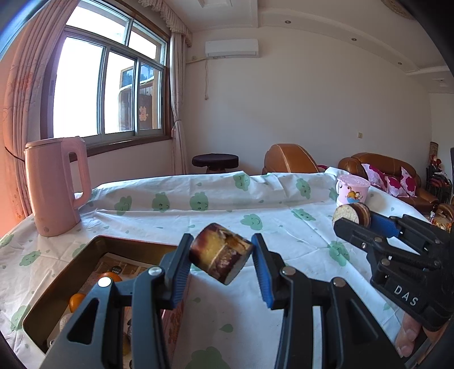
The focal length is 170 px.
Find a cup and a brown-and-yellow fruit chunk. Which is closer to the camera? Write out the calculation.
Cup: pixel (352, 191), depth ≈ 35.0 cm
Brown-and-yellow fruit chunk: pixel (220, 260), depth ≈ 9.3 cm
Comparison: 9.3 < 35.0
Answer: brown-and-yellow fruit chunk
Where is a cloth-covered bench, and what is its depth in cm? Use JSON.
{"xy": [159, 218], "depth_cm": 35.0}
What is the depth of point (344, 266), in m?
0.201
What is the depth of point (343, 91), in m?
1.852
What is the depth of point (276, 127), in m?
2.278
